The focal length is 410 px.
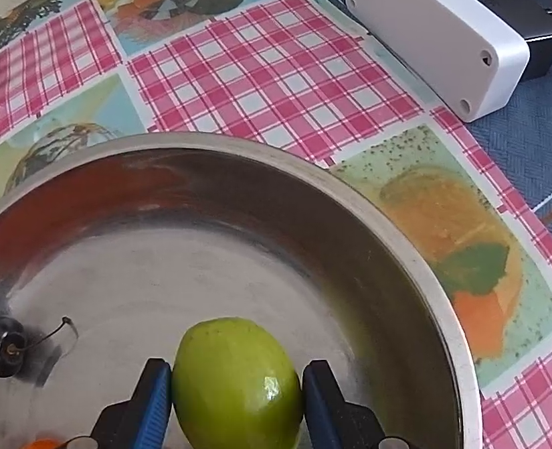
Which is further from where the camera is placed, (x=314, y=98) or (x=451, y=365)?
(x=314, y=98)

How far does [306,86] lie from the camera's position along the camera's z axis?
0.206 meters

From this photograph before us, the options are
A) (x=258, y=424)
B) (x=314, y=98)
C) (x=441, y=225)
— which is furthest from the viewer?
(x=314, y=98)

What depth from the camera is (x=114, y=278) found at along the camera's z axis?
0.544 ft

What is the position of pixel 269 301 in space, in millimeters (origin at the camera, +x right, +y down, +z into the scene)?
(-2, 30, 156)

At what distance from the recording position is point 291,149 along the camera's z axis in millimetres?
189

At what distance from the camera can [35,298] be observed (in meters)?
0.163

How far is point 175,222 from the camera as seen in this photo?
17.0 centimetres

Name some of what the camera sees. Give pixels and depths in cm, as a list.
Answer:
- green fruit [237, 401]: 10.2 cm

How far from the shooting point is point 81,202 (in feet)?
0.540

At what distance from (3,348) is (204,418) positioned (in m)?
0.100

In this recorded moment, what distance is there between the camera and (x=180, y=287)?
162 millimetres

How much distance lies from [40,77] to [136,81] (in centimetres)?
8.0

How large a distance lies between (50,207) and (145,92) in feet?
0.295

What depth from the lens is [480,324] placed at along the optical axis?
14.7cm

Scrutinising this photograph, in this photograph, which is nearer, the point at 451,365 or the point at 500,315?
the point at 451,365

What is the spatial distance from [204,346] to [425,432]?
7.8 cm

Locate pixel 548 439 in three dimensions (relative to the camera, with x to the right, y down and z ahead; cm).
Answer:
(11.3, 8.1, 12.2)
